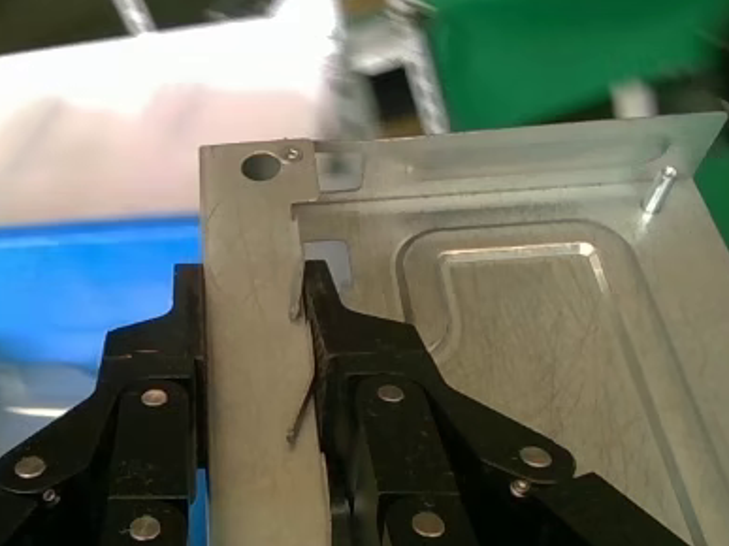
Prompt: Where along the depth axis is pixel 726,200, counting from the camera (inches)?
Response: 27.5 in

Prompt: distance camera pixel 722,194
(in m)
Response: 0.704 m

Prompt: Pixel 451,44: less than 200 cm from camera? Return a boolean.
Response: true

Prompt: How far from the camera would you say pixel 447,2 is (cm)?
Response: 127.3 cm

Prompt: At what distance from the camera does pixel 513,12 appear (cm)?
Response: 128.4 cm

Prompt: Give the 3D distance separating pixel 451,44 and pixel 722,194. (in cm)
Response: 69.2 cm

